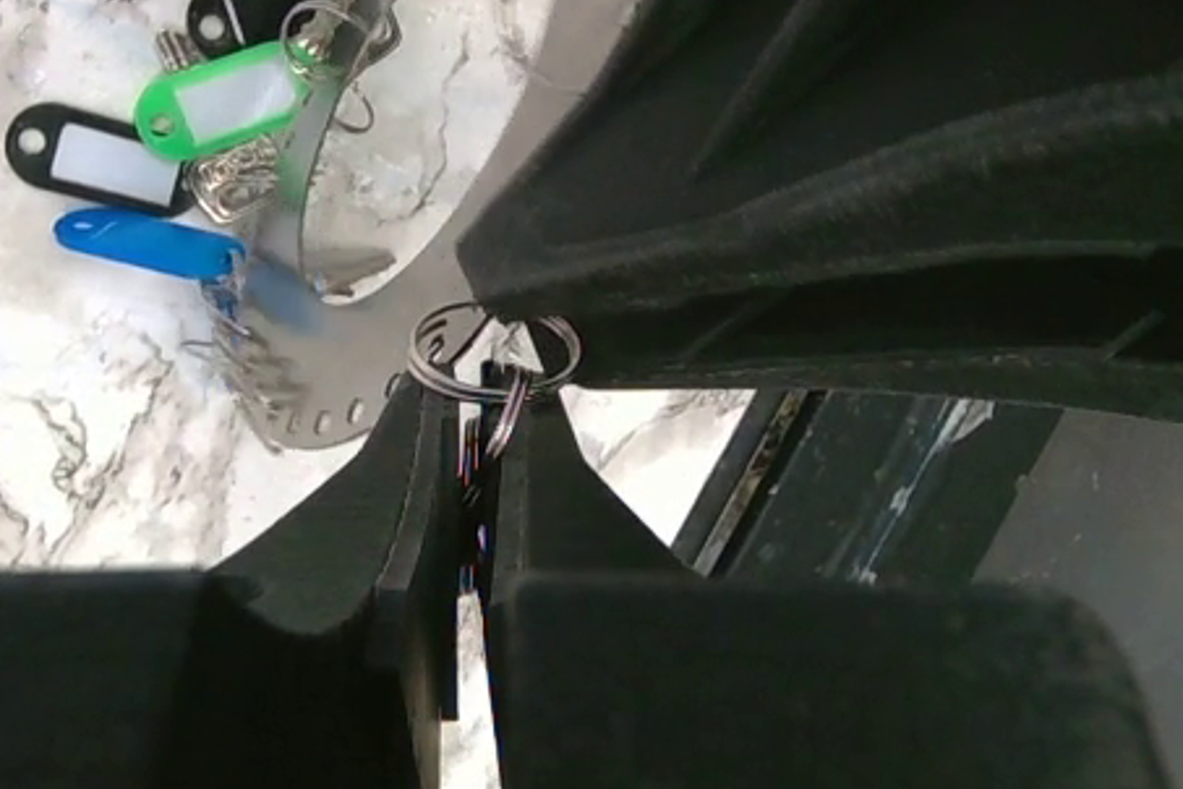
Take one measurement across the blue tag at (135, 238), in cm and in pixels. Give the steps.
Actual size ≈ 4.6 cm
Edges: (57, 219), (237, 264)
Size in pixels = √((237 - 57)² + (264 - 219)²) = 186 px
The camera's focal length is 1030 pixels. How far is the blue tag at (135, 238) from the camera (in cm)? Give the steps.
Depth = focal length × actual size / size in pixels = 1030 × 4.6 / 186 = 25.5 cm
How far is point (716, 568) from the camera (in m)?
0.392
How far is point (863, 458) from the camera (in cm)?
40.1
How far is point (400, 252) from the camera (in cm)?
30.2
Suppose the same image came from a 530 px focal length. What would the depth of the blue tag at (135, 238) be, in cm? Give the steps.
Depth = focal length × actual size / size in pixels = 530 × 4.6 / 186 = 13.1 cm
